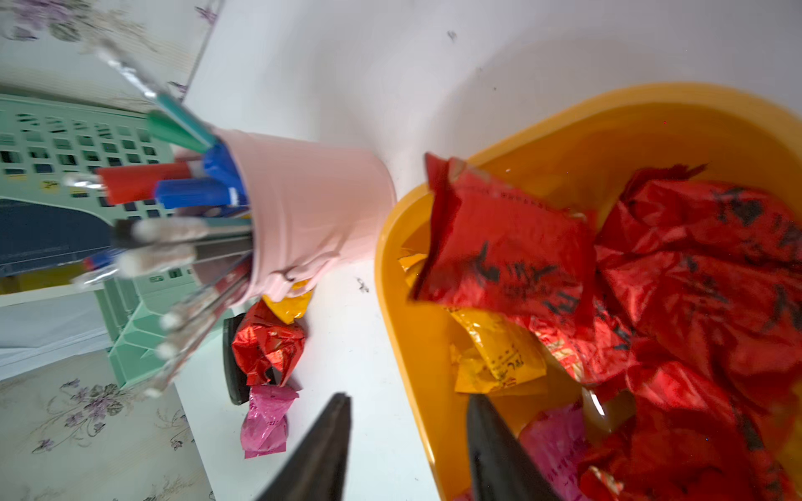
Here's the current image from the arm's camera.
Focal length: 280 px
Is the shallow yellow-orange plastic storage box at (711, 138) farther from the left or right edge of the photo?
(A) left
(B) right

(A)

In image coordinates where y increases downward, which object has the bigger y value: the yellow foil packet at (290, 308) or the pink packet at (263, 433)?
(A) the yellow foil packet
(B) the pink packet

(B)

